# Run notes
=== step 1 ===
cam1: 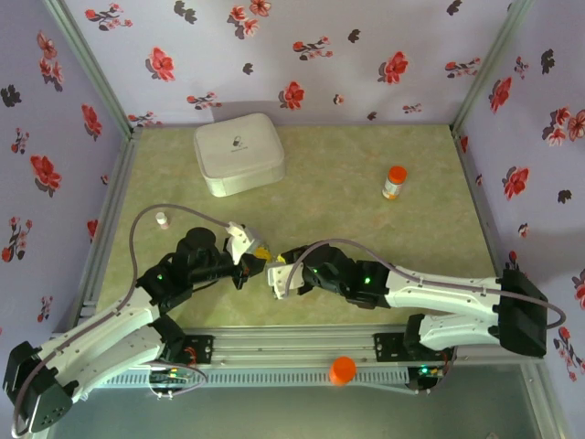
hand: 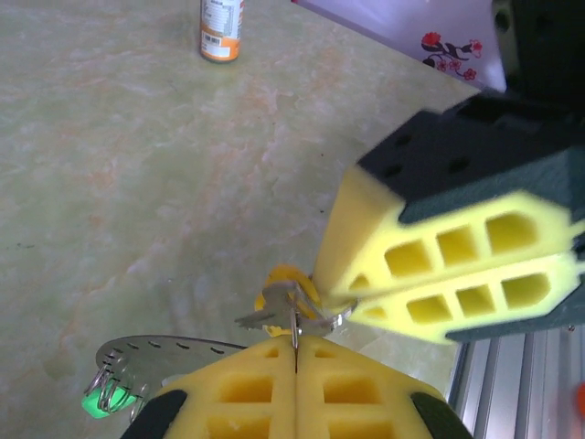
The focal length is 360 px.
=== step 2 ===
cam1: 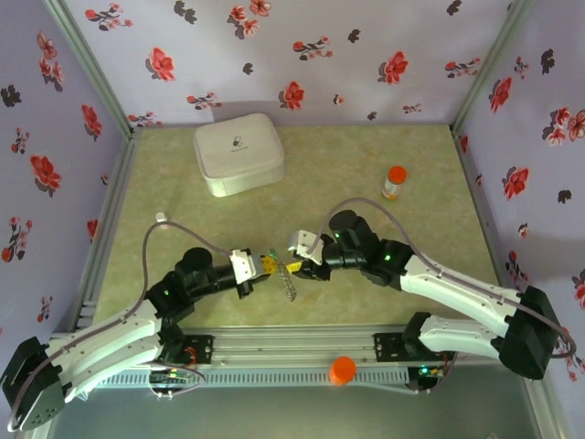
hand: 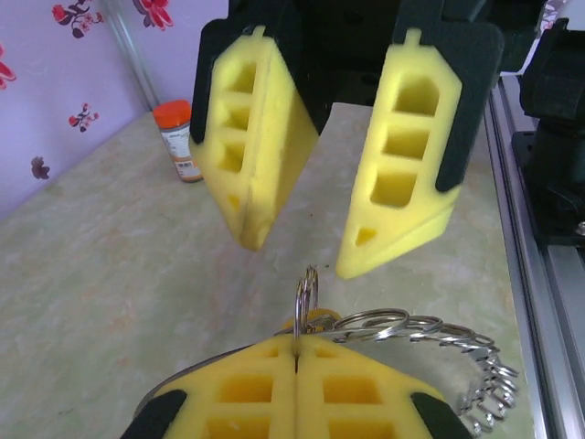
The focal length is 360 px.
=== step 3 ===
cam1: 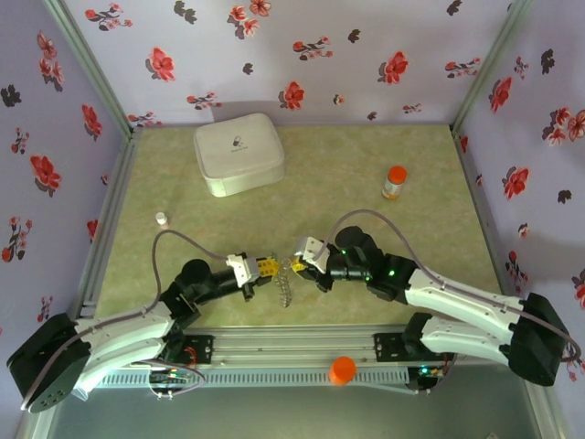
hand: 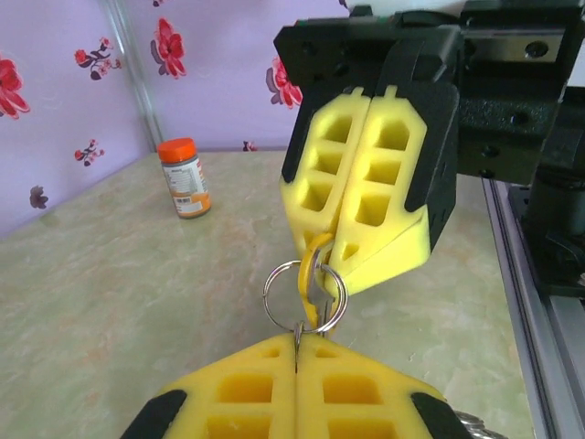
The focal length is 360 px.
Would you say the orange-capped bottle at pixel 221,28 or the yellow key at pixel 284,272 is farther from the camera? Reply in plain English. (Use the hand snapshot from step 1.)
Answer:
In terms of distance to the camera, between the orange-capped bottle at pixel 221,28 and the yellow key at pixel 284,272 the larger belongs to the orange-capped bottle.
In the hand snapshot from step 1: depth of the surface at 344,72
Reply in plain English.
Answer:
The surface at 344,72 has a depth from the camera of 54.3 centimeters.
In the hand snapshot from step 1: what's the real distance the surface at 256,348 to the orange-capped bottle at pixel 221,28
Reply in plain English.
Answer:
The surface at 256,348 and the orange-capped bottle at pixel 221,28 are 46.3 centimeters apart.
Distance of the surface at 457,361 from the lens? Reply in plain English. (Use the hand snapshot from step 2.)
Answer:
From where the picture was taken, the surface at 457,361 is about 25.8 centimeters away.
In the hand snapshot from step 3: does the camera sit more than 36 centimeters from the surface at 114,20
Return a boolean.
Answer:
true
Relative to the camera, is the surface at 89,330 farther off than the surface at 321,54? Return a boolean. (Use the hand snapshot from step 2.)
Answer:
true
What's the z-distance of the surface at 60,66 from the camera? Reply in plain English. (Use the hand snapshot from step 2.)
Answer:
Measured from the camera, the surface at 60,66 is 66.9 centimeters away.
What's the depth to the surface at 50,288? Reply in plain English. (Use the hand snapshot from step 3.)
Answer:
The depth of the surface at 50,288 is 42.7 centimeters.
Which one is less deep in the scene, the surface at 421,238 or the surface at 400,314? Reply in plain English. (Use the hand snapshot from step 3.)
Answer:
Between the surface at 421,238 and the surface at 400,314, the one that comes first in depth is the surface at 421,238.
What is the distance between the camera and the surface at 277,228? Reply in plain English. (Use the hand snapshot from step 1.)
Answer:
The surface at 277,228 lies at roughly 33.5 centimeters from the camera.
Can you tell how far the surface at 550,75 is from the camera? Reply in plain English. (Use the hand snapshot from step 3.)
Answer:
The camera is separated from the surface at 550,75 by 11.7 centimeters.
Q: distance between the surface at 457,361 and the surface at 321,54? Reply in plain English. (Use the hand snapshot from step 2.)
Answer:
Between the surface at 457,361 and the surface at 321,54, the distance is 23.3 centimeters.
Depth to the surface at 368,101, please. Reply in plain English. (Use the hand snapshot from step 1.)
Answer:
The surface at 368,101 has a depth from the camera of 50.8 centimeters.
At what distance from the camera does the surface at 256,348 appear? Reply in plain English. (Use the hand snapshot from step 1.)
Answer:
Measured from the camera, the surface at 256,348 is 8.2 centimeters away.
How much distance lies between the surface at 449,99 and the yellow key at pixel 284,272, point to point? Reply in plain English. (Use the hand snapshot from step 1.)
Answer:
The real-world distance between the surface at 449,99 and the yellow key at pixel 284,272 is approximately 55.2 centimeters.
